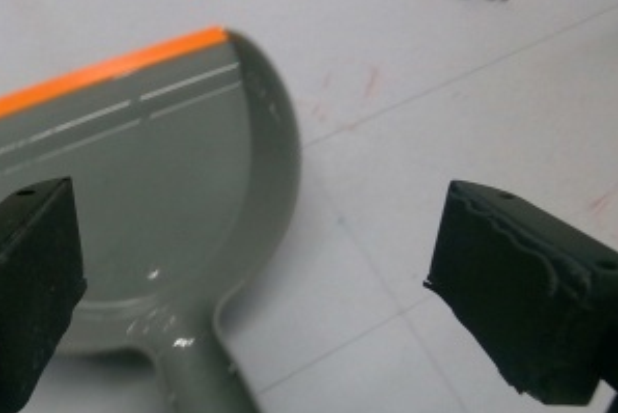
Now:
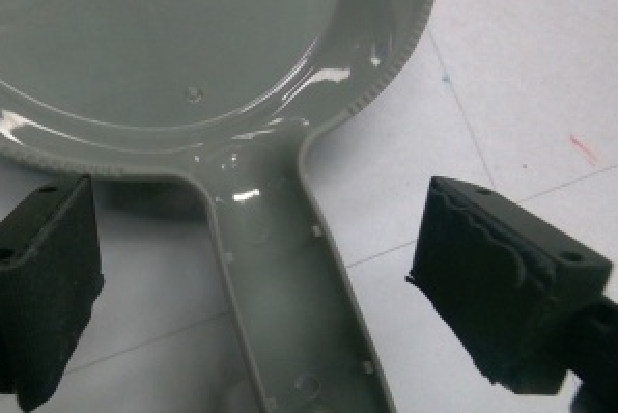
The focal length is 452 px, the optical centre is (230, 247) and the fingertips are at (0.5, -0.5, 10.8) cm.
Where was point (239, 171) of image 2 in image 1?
[177, 328]
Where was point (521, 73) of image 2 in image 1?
[400, 205]
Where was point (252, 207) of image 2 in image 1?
[191, 351]
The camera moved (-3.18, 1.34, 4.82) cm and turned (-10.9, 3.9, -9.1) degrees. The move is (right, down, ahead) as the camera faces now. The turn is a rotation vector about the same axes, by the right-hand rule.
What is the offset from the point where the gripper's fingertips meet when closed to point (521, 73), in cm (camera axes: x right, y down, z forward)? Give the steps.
In image 1: (400, 205)
Lens distortion: small
Without the rotation = (400, 205) rotated by (10.9, -3.9, 9.1) degrees = (382, 144)
Disparity in x = 382 − 521 = -139 px
Pixels from centre = 382 − 230 = 152 px
Depth = (focal length × move right − pixels from centre × move ahead) / disparity = (452 × (-3.18) − 152 × 4.82) / (-139) = (-1437.36 − 732.64) / (-139) = -2170 / (-139) = 15.6 cm
Right of the camera ≈ 10.2 cm
Down from the camera ≈ -6.1 cm
From the fingertips = (right, down, depth) − fingertips = (10.2, -6.1, 15.6) − (0.5, -0.5, 10.8) = (9.7, -5.6, 4.8) cm
If I closed now, would that point be between the fingertips? no
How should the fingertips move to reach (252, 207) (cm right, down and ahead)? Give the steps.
In image 1: (191, 351)
Lens distortion: small
Without the rotation = (191, 351) rotated by (10.9, -3.9, 9.1) degrees = (152, 254)
Disparity in x = 152 − 252 = -100 px
Pixels from centre = 152 − 230 = -78 px
Depth = (focal length × move right − pixels from centre × move ahead) / disparity = (452 × (-3.18) − (-78) × 4.82) / (-100) = (-1437.36 − (-375.96)) / (-100) = -1061.4 / (-100) = 10.6 cm
Right of the camera = (x − centre x) × depth / focal length = (252 − 230) × 10.6 / 452 = 0.5 cm
Down from the camera = (y − centre y) × depth / focal length = (207 − 247) × 10.6 / 452 = -0.9 cm
From the fingertips = (right, down, depth) − fingertips = (0.5, -0.9, 10.6) − (0.5, -0.5, 10.8) = (0.0, -0.4, -0.2) cm
If I closed now, would that point be between the fingertips? yes
